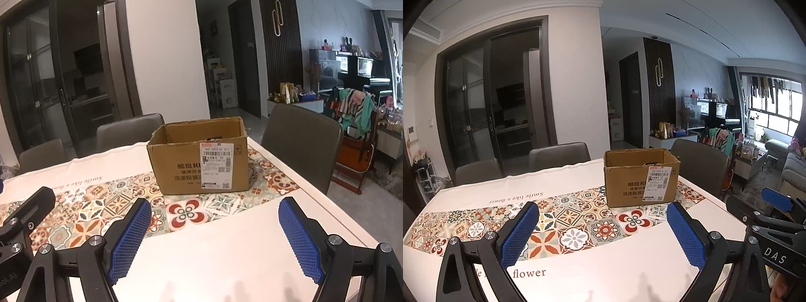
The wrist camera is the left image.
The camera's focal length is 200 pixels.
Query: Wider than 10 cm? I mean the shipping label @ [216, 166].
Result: no
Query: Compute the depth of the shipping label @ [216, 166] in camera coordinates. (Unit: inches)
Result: 17.6 in
